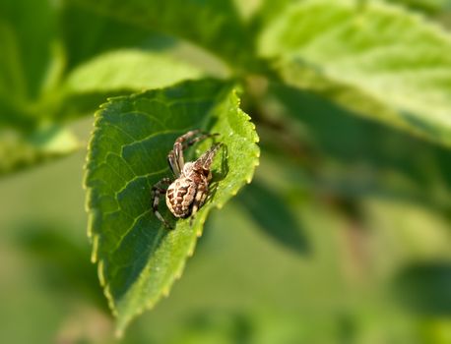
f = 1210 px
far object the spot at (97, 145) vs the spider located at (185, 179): the spider located at (185, 179)
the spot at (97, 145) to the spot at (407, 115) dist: 53 millimeters
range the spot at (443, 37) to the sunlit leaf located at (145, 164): 52 millimeters
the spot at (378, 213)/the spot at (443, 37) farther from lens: the spot at (378, 213)
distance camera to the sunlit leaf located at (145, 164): 179 millimeters
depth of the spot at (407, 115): 194 millimeters
